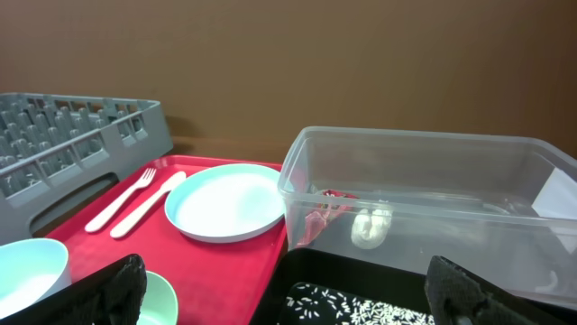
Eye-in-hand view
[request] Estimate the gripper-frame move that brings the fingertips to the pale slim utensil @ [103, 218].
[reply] In the tool frame, the offset from the fingertips to the pale slim utensil @ [103, 218] is 25.9 cm left, 17.1 cm down and 26.5 cm forward.
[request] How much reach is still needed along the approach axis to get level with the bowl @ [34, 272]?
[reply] Looking down the gripper's axis, the fingertips are behind the bowl @ [34, 272] by 16.1 cm.
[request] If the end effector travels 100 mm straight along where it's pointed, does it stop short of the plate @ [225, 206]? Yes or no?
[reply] Yes
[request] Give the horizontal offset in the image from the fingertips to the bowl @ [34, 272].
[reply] The horizontal offset in the image from the tool tip to the bowl @ [34, 272] is 27.1 cm left.
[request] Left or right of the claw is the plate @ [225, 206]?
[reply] Relative to my fingers, the plate @ [225, 206] is on my left.
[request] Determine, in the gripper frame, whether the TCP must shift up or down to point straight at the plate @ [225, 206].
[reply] To aim directly at the plate @ [225, 206], the end effector must shift, in its own frame, down.
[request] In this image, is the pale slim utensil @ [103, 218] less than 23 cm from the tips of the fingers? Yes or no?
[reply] No
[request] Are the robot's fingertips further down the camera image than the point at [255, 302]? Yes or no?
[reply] No.
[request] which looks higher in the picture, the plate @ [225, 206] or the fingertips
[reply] In the picture, the plate @ [225, 206] appears higher than the fingertips.
